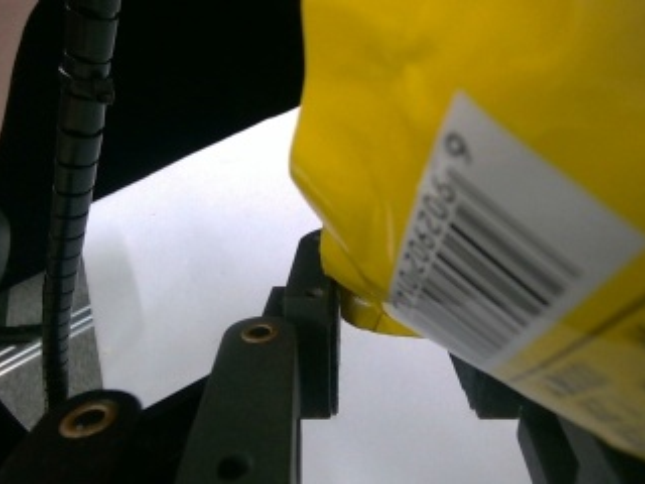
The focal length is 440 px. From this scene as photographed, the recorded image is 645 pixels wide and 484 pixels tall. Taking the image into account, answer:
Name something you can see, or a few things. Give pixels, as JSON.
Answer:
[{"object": "bag", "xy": [555, 182]}]

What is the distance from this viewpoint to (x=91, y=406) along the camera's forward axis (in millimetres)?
64

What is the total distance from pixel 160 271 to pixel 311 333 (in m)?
0.250

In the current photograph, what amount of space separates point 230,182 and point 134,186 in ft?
0.301

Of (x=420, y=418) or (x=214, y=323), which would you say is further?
(x=214, y=323)

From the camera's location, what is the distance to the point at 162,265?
1.029ft

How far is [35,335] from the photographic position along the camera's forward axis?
118.6 centimetres

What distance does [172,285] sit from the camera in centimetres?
29.9

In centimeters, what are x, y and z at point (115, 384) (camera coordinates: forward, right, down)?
(26.0, -11.8, 8.2)

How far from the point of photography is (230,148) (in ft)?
1.262

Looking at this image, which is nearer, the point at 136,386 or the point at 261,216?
the point at 136,386

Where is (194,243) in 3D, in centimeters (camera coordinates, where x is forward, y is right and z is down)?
(32.0, -9.0, 0.1)

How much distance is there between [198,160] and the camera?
0.386 meters

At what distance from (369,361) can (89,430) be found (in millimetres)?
180

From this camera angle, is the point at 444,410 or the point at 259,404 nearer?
the point at 259,404

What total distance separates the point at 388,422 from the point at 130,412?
16.6cm

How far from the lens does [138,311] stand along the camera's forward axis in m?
0.292

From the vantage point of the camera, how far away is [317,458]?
0.668 feet
